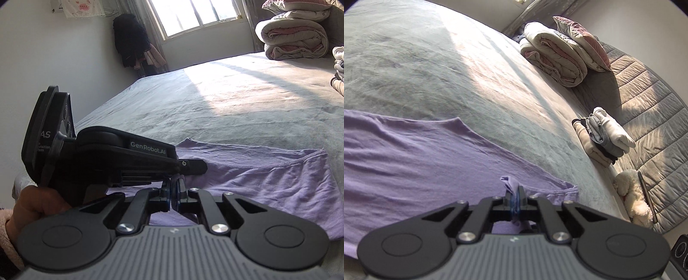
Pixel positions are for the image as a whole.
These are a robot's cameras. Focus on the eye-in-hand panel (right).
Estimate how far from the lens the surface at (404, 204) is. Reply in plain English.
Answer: The photo places the surface at (404, 204) at a depth of 0.116 m.
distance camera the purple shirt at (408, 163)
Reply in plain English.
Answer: Seen from the camera, the purple shirt at (408, 163) lies at a depth of 0.141 m.
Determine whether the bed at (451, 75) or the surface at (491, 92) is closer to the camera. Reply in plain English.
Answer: Of the bed at (451, 75) and the surface at (491, 92), the shallower in depth is the bed at (451, 75).
